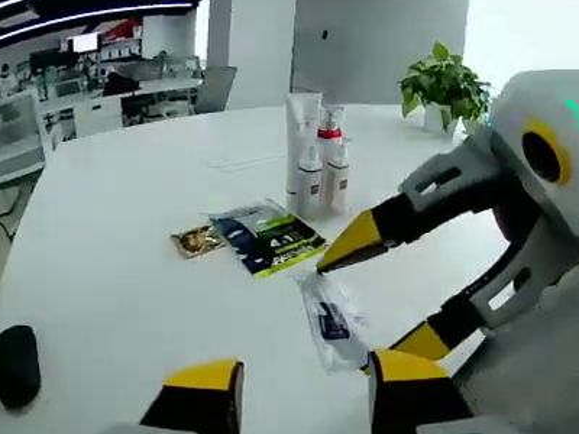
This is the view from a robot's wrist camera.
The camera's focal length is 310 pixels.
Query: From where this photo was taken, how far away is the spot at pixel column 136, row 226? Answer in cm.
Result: 43.7 centimeters
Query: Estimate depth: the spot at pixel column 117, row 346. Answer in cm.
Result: 25.1 centimeters
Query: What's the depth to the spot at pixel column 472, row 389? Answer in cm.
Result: 21.7 centimeters
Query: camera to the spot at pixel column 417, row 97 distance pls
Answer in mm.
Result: 1109 millimeters
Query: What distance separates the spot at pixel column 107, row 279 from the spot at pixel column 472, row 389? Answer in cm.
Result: 42.5 centimeters
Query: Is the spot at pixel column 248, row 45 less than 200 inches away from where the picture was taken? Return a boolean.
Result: True
